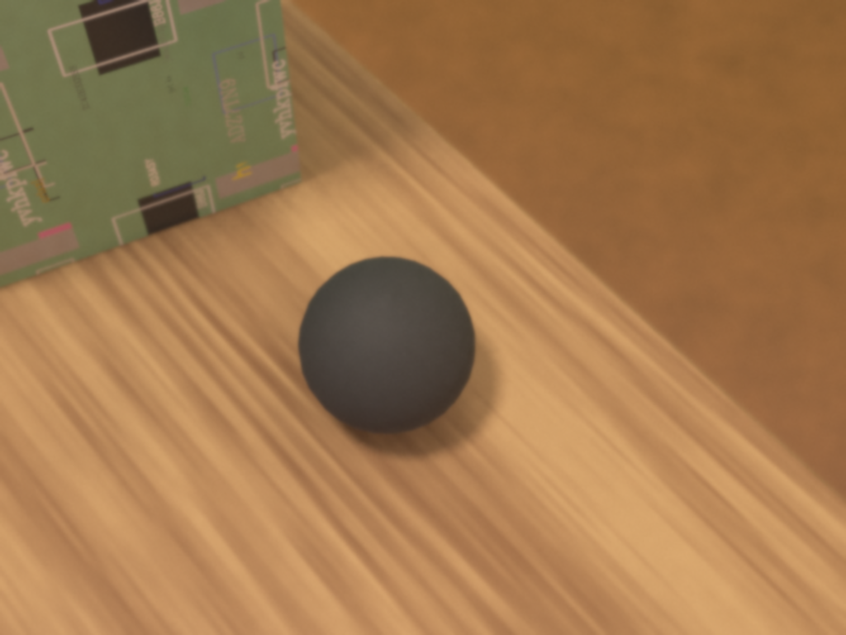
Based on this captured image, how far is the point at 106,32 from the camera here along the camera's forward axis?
0.289 metres

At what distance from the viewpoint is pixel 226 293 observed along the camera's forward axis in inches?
13.64

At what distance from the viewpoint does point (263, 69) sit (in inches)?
12.62

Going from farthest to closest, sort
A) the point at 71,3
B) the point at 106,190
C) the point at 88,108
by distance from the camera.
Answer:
the point at 106,190 → the point at 88,108 → the point at 71,3

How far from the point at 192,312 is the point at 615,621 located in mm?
138

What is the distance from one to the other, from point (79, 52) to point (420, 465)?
12.9cm

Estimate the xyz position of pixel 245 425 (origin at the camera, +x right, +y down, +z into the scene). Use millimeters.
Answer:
(-46, 28, 326)

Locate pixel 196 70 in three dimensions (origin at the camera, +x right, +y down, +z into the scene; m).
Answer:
(-0.056, -0.061, 0.311)

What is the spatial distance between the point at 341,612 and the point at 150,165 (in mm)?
125

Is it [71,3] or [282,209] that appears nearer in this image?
[71,3]

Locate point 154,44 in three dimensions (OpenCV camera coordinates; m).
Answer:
(-0.063, -0.064, 0.298)

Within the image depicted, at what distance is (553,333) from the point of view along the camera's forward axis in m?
0.341

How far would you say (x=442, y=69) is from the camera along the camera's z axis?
155.9 centimetres

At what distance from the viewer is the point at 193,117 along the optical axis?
1.062 feet

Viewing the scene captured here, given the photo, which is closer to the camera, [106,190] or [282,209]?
[106,190]

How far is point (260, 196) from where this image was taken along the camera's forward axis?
1.192ft

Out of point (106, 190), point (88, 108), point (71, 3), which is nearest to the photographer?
point (71, 3)

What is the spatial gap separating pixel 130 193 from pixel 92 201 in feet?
0.034

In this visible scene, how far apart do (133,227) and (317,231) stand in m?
0.051

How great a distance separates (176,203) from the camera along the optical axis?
0.349 m

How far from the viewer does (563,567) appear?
0.307m

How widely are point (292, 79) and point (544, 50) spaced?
123.3cm

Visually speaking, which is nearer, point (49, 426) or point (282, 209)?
point (49, 426)
